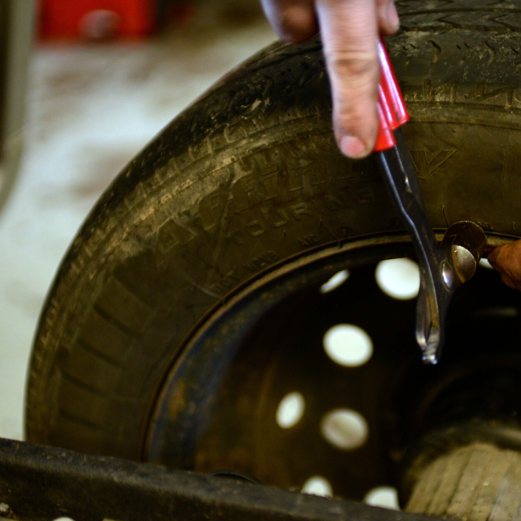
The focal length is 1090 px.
> Compute the depth of the pliers in camera coordinates.
about 56.4 cm
